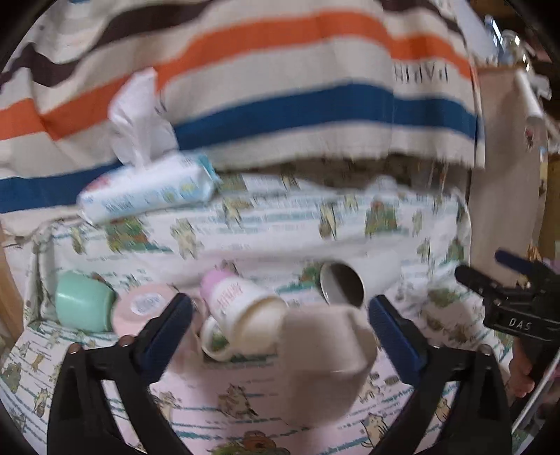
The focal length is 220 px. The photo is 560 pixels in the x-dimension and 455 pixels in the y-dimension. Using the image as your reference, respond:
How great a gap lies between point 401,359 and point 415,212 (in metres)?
0.353

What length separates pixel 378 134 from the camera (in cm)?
26.0

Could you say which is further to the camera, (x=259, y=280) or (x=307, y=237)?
(x=259, y=280)

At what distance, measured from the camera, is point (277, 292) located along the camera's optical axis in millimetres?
334

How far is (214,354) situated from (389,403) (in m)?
0.194

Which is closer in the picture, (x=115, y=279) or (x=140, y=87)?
(x=140, y=87)

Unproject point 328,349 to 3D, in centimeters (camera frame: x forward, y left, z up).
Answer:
(11.8, -3.1, -7.2)

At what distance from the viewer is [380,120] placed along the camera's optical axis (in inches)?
9.89

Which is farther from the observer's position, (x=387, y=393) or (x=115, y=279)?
(x=115, y=279)

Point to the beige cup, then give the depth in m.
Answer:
(324, 361), 0.111 m

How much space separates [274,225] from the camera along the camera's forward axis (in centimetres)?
28.7

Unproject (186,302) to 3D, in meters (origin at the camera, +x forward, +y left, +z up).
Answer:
(0.106, 0.050, -0.037)

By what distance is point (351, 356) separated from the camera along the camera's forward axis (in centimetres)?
11.1

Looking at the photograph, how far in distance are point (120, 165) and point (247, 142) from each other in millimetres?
223

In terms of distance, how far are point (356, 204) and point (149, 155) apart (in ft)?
1.053

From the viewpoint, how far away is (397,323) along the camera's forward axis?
80mm

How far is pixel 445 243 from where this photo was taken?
0.397m

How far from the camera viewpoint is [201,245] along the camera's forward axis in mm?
268
